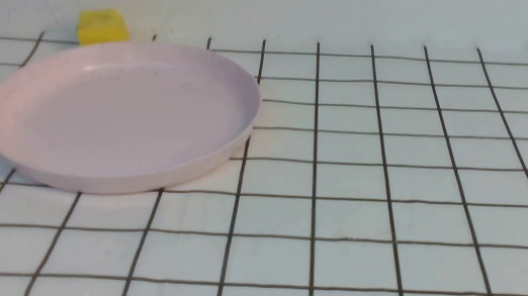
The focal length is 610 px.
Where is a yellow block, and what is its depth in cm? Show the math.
Pixel: (99, 25)
Opposite edges: (77, 28), (124, 23)
Size in pixels = sqrt((124 - 77)^2 + (28 - 23)^2) = 47 px
Real size: about 3.9 cm
Distance = focal length * real size / size in pixels = 610 * 3.9 / 47 = 50.6 cm
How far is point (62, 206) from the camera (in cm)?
40.5
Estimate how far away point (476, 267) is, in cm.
38.9
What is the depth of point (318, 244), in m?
0.394
